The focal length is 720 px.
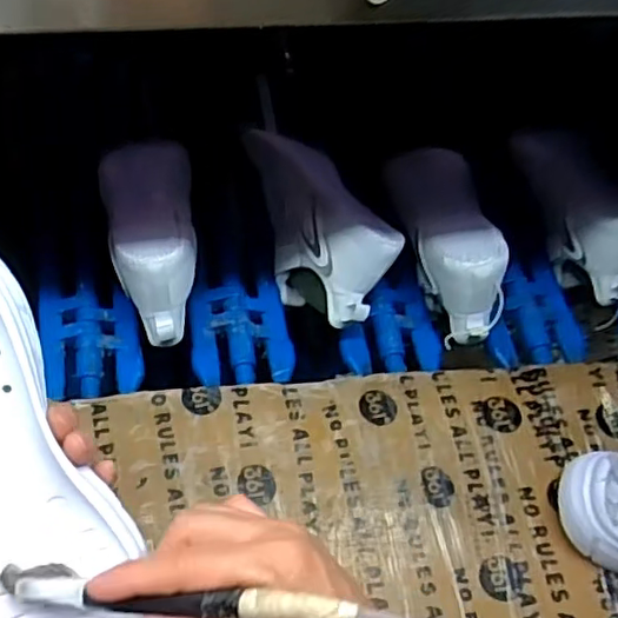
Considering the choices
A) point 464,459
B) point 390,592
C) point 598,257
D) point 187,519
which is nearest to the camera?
point 187,519

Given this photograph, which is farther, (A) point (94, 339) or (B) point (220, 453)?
(A) point (94, 339)

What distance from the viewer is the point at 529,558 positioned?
56.0cm

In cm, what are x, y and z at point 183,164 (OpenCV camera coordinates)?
(-12.3, -13.8, 70.8)

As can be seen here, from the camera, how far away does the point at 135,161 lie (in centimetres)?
71.0

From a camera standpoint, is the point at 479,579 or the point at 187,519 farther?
the point at 479,579

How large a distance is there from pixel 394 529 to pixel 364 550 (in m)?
0.03

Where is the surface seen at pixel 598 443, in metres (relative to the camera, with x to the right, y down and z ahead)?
(0.240, 0.115, 0.632)

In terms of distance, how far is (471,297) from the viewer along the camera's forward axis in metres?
0.66

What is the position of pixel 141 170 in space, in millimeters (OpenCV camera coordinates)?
(-161, -132, 699)

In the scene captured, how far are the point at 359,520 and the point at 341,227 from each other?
0.25 m

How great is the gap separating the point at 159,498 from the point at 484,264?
0.34 m

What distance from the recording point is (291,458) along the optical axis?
56.9cm

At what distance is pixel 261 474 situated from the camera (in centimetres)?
55.6

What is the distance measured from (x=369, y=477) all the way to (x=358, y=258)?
7.56 inches

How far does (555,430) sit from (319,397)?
0.20 metres

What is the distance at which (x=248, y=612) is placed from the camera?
287 millimetres

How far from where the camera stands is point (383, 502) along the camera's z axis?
0.56 meters

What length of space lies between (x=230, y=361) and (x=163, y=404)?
0.10 meters

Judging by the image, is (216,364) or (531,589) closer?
(531,589)

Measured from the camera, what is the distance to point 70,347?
0.64 meters

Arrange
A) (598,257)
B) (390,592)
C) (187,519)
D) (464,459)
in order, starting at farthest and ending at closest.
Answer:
(598,257) → (464,459) → (390,592) → (187,519)

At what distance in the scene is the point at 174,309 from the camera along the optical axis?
60.5cm
